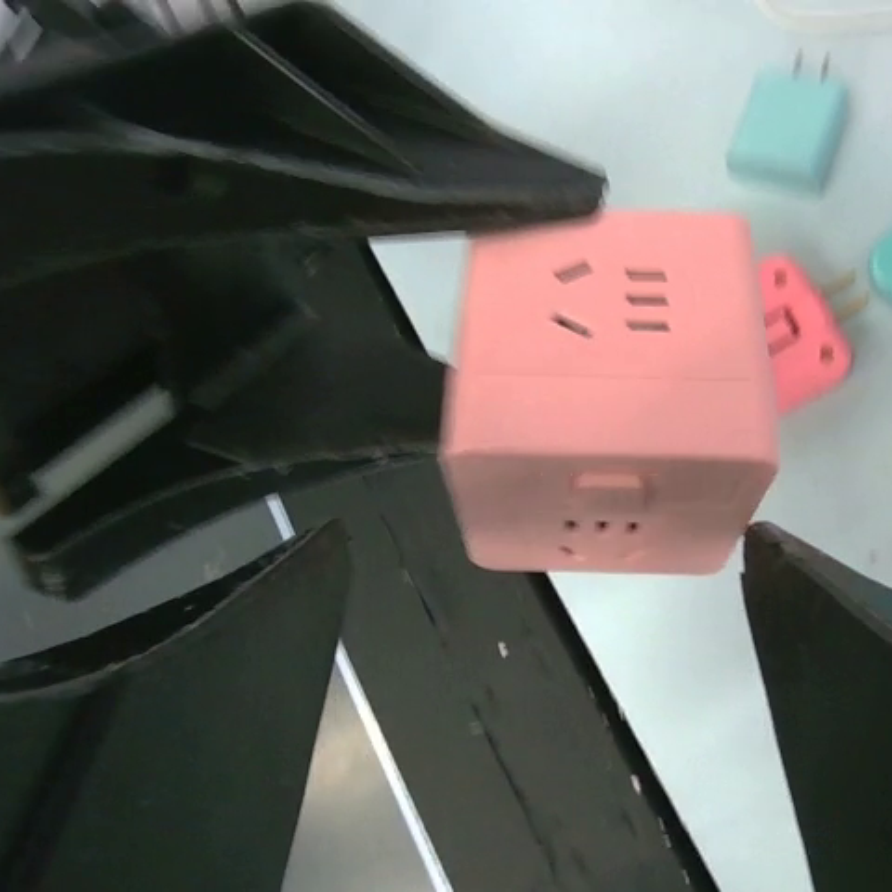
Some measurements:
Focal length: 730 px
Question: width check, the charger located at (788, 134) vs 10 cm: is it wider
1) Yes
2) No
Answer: 2

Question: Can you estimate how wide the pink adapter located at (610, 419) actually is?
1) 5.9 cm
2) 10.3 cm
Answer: 1

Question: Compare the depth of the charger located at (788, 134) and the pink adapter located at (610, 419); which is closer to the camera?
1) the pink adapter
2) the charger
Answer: 1

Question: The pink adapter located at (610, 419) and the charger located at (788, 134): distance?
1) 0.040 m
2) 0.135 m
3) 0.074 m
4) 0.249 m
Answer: 4

